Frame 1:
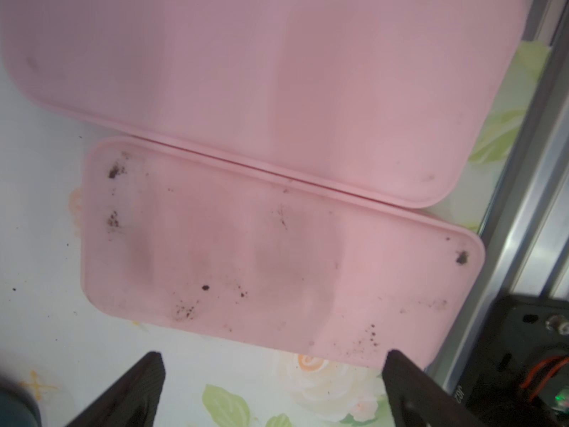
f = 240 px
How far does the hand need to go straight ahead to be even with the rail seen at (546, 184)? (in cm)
7.0
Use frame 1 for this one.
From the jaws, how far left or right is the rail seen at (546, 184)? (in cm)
right: 15.6
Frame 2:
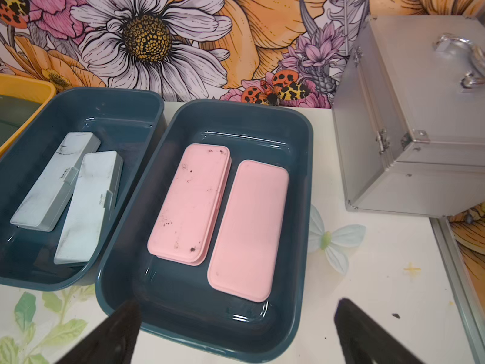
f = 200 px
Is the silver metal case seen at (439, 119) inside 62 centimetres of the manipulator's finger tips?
Yes
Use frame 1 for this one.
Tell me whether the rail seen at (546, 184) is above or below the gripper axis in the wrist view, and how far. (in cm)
up: 4.5
